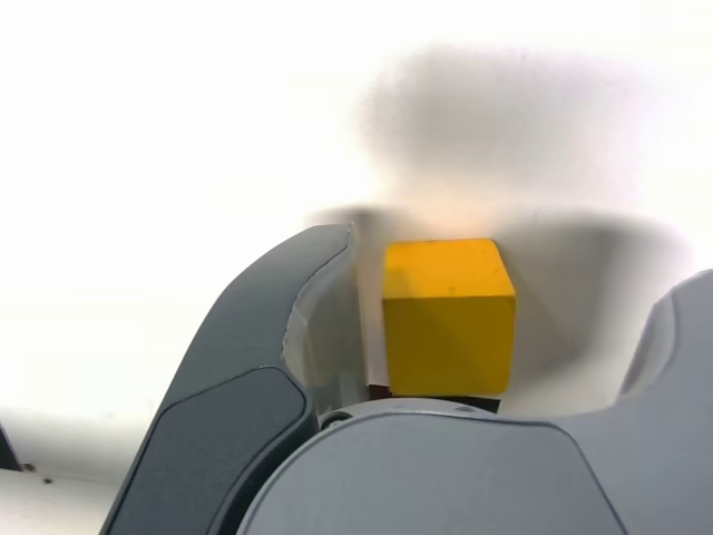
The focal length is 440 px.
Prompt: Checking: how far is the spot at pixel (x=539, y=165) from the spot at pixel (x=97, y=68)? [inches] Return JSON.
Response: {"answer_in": 6.1}

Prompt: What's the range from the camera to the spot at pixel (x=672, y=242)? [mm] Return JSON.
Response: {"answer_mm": 155}

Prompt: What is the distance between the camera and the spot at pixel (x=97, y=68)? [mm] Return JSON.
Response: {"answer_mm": 146}

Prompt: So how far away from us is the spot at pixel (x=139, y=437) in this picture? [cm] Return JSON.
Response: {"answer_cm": 24.0}

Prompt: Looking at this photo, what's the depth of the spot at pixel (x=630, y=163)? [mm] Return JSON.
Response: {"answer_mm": 144}

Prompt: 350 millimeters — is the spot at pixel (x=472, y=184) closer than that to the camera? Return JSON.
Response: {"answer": true}

